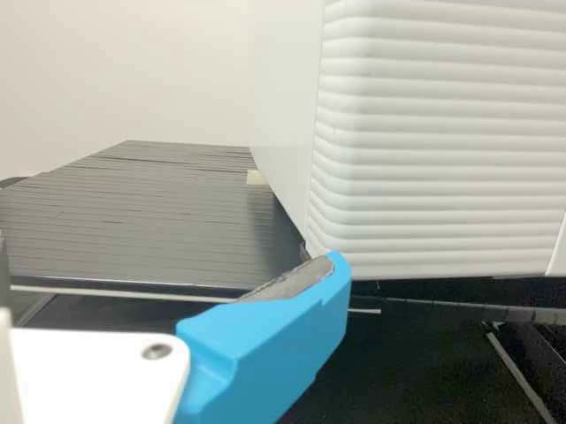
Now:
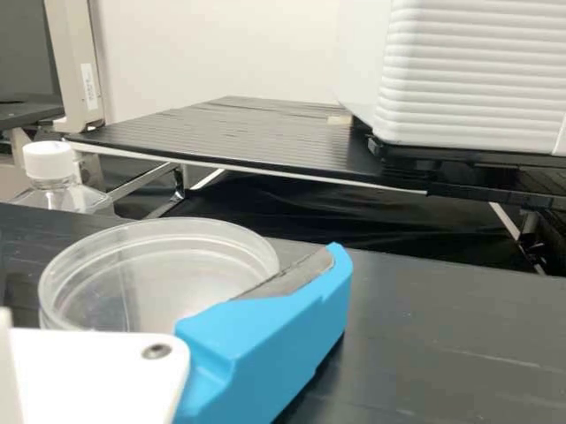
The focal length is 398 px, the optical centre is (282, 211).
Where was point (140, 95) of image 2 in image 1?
[23, 139]
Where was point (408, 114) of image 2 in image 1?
[357, 242]
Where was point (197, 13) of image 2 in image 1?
[86, 45]
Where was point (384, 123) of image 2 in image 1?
[323, 250]
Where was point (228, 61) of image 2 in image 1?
[128, 98]
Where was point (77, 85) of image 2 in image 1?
out of view
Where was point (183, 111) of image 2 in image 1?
[62, 176]
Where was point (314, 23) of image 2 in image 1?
[222, 56]
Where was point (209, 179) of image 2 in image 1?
hidden
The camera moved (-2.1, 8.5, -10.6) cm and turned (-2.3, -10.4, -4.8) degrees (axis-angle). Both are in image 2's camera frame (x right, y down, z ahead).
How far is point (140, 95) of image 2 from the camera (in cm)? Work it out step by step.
In image 1: (23, 139)
Lens distortion: small
Without the rotation = (23, 139) rotated by (2.3, 10.4, 4.8) degrees = (121, 113)
Parallax in x = 121 - 140 = -19 px
Pixels from centre = 121 - 282 = -161 px
Depth = (focal length * move right - pixels from centre * move ahead) / parallax = (398 * (-2.1) - (-161) * (-10.6)) / (-19) = (-835.8 - 1706.6) / (-19) = -2542.4 / (-19) = 133.8 cm
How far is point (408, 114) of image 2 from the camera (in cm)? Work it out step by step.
In image 1: (357, 242)
Lens distortion: small
Without the rotation = (357, 242) rotated by (2.3, 10.4, 4.8) degrees = (433, 237)
Parallax in y = 237 - 114 = 123 px
Pixels from centre = 237 - 211 = 26 px
Depth = (focal length * move down - pixels from centre * move ahead) / parallax = (398 * 8.5 - 26 * (-10.6)) / 123 = (3383 - (-275.6)) / 123 = 3658.6 / 123 = 29.7 cm
